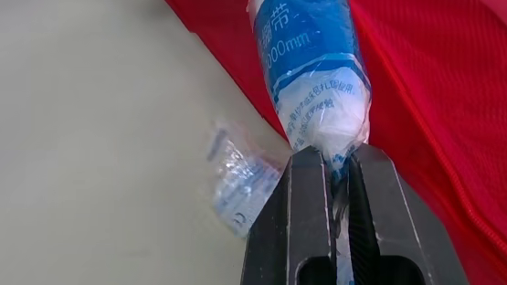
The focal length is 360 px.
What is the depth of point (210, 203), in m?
0.152
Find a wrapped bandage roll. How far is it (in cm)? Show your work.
Pixel: (311, 53)
Endpoints: (260, 60), (356, 35)
Span in pixels = √((356 − 260)² + (60 − 35)²) = 99 px
Real span ≈ 3.2 cm
Depth = focal length × real span / span in pixels = 360 × 3.2 / 99 = 11.6 cm
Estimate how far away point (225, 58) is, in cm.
17.6
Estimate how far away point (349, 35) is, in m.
0.112
